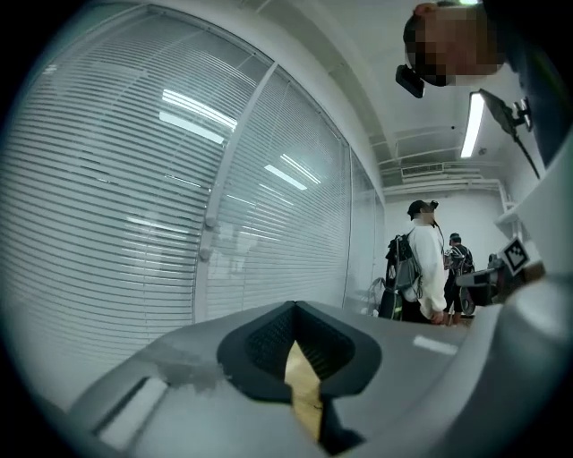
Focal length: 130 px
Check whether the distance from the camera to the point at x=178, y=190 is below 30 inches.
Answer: Yes
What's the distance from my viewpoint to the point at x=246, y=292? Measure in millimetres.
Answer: About 477 millimetres
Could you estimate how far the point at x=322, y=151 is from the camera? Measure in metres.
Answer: About 0.917 metres
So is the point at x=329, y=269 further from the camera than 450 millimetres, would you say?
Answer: Yes
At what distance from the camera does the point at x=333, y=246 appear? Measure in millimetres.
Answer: About 943 millimetres
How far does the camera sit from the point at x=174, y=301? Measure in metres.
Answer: About 0.298 metres
